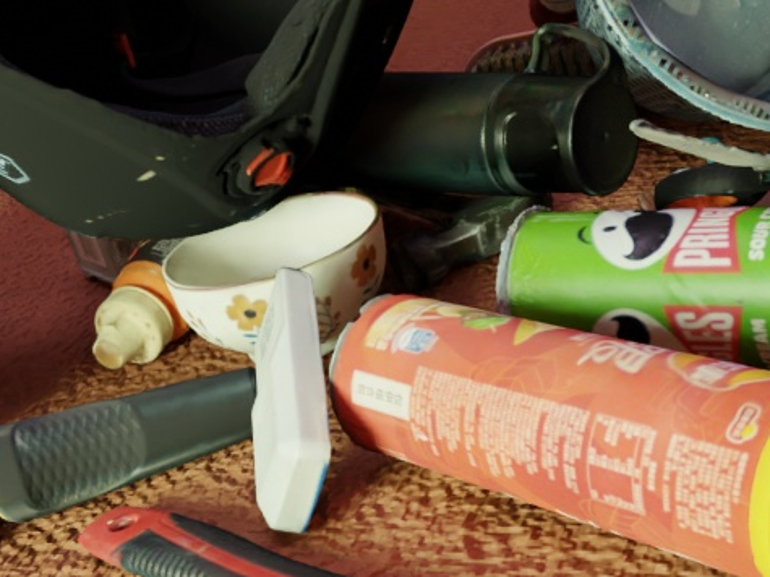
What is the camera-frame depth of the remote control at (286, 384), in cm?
62.7
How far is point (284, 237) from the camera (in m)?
0.723
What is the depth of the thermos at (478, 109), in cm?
82.0
